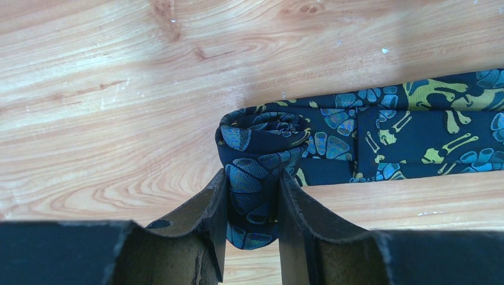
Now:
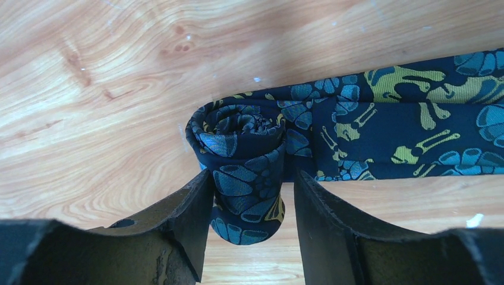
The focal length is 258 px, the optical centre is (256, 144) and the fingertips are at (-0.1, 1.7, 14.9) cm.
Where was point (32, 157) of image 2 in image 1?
[66, 126]
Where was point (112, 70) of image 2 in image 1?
[213, 25]
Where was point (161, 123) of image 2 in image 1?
[261, 91]
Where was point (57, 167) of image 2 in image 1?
[101, 140]
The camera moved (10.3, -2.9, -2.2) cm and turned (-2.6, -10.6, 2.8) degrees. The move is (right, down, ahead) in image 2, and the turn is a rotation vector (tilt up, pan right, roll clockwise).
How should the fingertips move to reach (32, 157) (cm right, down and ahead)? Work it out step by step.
Match in image 1: (66, 126)
Lens distortion: small
With the camera's turn undone = (66, 126) rotated by (2.6, 10.6, -2.8) degrees = (130, 124)
Parallax in x = 130 - 32 = 98 px
Pixels from centre = 130 - 256 = -126 px
Depth = (focal length * move right - pixels from centre * move ahead) / parallax = (258 * 10.3 - (-126) * (-2.2)) / 98 = (2657.4 - 277.2) / 98 = 2380.2 / 98 = 24.3 cm
Right of the camera ≈ -21.4 cm
Down from the camera ≈ 1.2 cm
From the fingertips = (right, down, depth) - fingertips = (-21.4, 1.2, 24.3) - (-0.1, 1.7, 14.9) = (-21.3, -0.5, 9.4) cm
Is that point where the fingertips would close? no
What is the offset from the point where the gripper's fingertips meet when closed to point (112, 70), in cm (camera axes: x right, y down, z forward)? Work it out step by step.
Match in image 1: (213, 25)
Lens distortion: small
With the camera's turn undone = (213, 25) rotated by (2.6, 10.6, -2.8) degrees = (255, 14)
Parallax in x = 255 - 112 = 143 px
Pixels from centre = 255 - 256 = -1 px
Depth = (focal length * move right - pixels from centre * move ahead) / parallax = (258 * 10.3 - (-1) * (-2.2)) / 143 = (2657.4 - 2.2) / 143 = 2655.2 / 143 = 18.6 cm
Right of the camera ≈ -10.6 cm
Down from the camera ≈ -5.4 cm
From the fingertips = (right, down, depth) - fingertips = (-10.6, -5.4, 18.6) - (-0.1, 1.7, 14.9) = (-10.5, -7.1, 3.7) cm
Is that point where the fingertips would close? no
